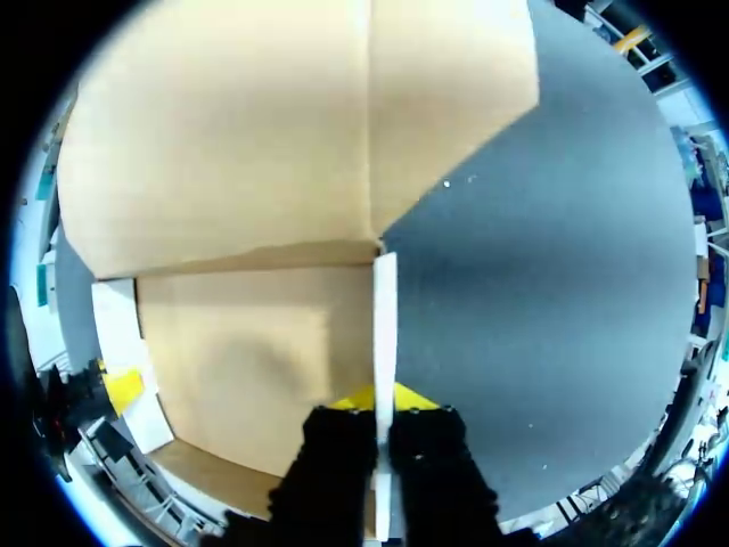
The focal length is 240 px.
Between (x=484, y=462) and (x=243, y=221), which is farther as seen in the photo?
(x=484, y=462)

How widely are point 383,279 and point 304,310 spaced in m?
0.051

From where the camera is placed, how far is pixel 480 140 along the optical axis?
0.096 metres

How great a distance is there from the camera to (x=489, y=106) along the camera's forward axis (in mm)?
93

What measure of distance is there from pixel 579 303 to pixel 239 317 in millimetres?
185

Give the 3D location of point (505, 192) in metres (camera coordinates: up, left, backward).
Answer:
(0.049, -0.061, -0.099)

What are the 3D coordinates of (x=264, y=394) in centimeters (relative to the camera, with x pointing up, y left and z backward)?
(-5.3, 6.0, -10.5)

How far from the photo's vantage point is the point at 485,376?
0.356ft

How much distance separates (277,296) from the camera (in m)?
0.100

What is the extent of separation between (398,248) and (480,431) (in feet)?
0.364

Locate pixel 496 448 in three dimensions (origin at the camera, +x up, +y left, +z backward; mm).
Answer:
(-98, -73, -114)

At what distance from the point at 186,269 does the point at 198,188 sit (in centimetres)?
4.5

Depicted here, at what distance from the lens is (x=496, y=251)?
10.2 centimetres

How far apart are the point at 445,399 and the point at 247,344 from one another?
103 millimetres

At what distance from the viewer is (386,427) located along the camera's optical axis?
0.068m

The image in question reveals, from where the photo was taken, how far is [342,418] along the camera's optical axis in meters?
0.067

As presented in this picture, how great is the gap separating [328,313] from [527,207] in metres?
0.110

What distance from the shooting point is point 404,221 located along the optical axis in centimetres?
10.2

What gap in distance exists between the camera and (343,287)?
9.9 cm
